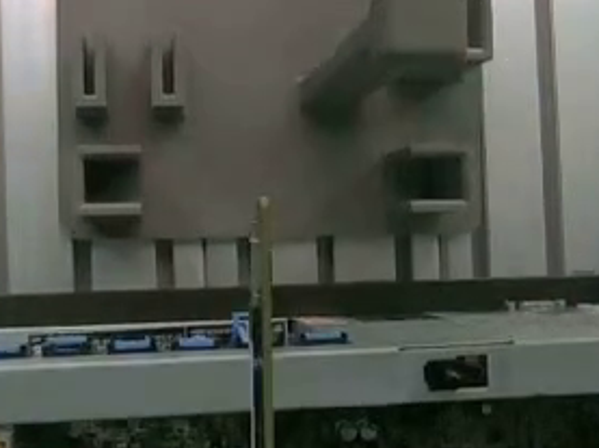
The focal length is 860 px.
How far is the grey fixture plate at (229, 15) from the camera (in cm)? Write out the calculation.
Actual span: about 20.0 cm
Endpoints: (59, 17), (488, 12)
Apparent span = sqrt((488 - 59)^2 + (17 - 12)^2) = 429 px
Depth = focal length * actual span / apparent span = 860 * 20.0 / 429 = 40.1 cm
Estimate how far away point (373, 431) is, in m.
0.400
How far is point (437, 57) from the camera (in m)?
0.286
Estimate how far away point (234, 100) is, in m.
0.416
